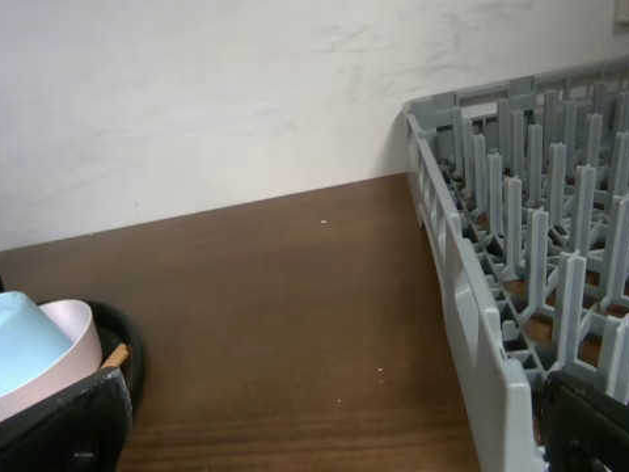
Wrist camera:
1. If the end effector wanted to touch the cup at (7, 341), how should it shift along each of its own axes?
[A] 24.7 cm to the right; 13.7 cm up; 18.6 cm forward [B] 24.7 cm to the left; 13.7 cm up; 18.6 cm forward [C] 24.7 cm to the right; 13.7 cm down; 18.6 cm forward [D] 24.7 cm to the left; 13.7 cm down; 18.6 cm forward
[D]
